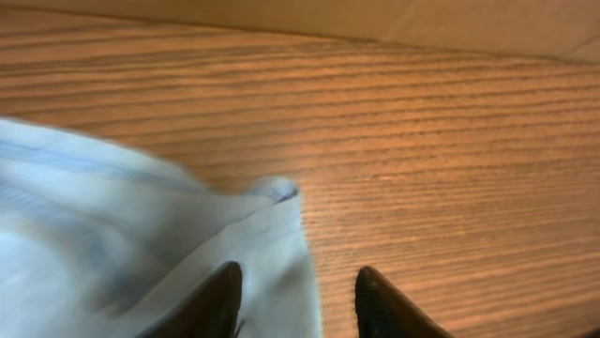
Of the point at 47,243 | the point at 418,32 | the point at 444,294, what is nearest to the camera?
the point at 47,243

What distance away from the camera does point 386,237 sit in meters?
0.155

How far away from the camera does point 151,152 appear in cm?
13.7

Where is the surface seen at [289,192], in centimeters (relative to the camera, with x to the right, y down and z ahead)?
(-0.6, 1.1, 14.8)

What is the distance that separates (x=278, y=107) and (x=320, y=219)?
0.060 meters

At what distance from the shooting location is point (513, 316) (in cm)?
16.2

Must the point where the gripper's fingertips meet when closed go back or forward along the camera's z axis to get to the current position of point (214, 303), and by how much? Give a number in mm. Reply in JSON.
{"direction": "back", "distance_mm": 29}

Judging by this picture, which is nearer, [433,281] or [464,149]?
[433,281]

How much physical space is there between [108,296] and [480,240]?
183 mm

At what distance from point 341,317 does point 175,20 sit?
16.6 cm

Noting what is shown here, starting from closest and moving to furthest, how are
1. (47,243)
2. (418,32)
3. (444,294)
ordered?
(47,243) → (444,294) → (418,32)

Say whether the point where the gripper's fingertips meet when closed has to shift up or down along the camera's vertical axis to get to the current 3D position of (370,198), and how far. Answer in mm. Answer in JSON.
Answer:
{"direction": "up", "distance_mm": 19}

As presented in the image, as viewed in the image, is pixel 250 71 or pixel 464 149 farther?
pixel 464 149

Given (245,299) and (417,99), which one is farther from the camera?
(417,99)

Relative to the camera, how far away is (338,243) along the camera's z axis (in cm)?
14.9

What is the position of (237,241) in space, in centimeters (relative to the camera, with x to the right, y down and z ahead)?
(-2.8, 3.2, 13.4)

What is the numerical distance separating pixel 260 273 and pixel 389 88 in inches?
4.84

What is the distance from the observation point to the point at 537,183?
0.187 metres

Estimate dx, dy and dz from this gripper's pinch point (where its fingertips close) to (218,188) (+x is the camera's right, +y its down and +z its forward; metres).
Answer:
(-0.037, -0.025, 0.046)

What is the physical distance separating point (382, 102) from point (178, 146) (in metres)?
0.111

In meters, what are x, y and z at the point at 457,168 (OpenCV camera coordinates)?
(0.090, -0.001, 0.175)

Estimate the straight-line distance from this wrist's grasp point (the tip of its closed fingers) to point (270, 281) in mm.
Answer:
45

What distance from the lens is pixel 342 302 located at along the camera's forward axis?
14.3 centimetres

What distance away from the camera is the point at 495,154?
0.184 meters

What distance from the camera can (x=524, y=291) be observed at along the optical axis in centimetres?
16.7

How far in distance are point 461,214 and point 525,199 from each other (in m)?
0.049

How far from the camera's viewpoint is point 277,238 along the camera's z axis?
139 millimetres
